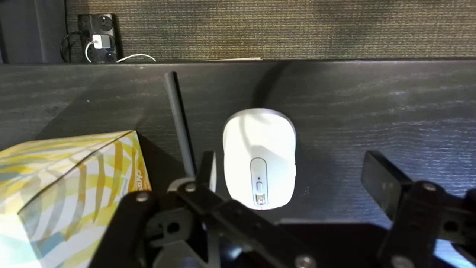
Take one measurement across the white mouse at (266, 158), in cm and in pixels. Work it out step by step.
Physical span ≈ 5.6 cm
Opposite edges: (224, 158), (294, 158)
Span in the image = 294 − 224 = 70 px
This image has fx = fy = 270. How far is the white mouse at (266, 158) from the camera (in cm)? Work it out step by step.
Depth = focal length × physical span ÷ span in the image = 270 × 5.6 ÷ 70 = 21.6 cm
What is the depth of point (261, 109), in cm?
21.5
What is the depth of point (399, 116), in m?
0.23
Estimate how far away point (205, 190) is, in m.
0.11
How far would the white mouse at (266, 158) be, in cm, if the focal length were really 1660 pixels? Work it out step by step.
Depth = focal length × physical span ÷ span in the image = 1660 × 5.6 ÷ 70 = 132.8 cm
